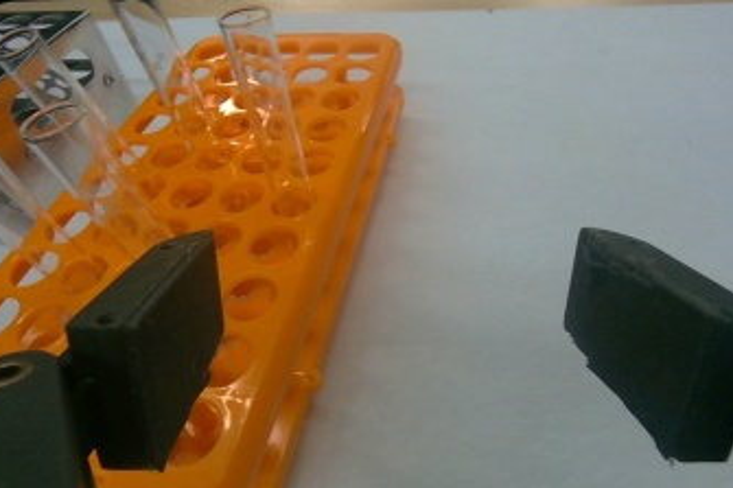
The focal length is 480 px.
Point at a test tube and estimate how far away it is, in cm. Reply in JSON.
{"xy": [246, 25], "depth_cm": 13.4}
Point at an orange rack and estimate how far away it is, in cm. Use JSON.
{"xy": [285, 254], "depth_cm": 17.1}
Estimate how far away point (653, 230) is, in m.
0.21
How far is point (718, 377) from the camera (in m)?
0.07
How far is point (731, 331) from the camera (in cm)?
6.4
